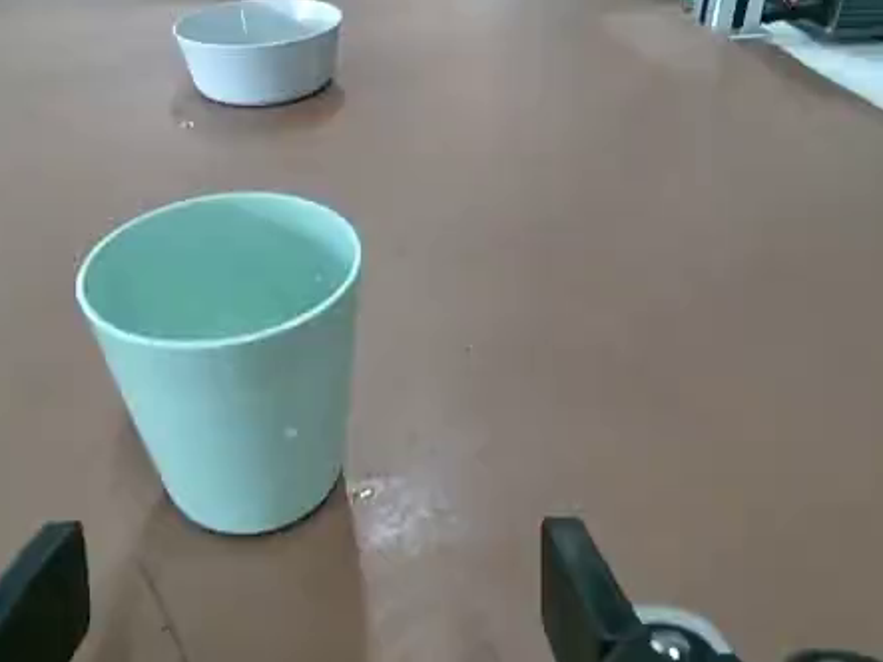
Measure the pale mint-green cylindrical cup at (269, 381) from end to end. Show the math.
Real size ≈ 10.0 cm
Edge pixels: (187, 201), (323, 499)
Size in the image = √((323 - 187)² + (499 - 201)²) = 328 px
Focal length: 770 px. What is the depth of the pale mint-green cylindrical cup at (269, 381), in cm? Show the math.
Depth = focal length · real size / size in the image = 770 · 10.0 / 328 = 23.5 cm
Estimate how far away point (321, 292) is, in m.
0.245
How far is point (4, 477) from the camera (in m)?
0.256
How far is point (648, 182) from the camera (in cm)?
41.4
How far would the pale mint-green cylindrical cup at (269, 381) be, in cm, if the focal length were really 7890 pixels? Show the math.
Depth = focal length · real size / size in the image = 7890 · 10.0 / 328 = 240.5 cm
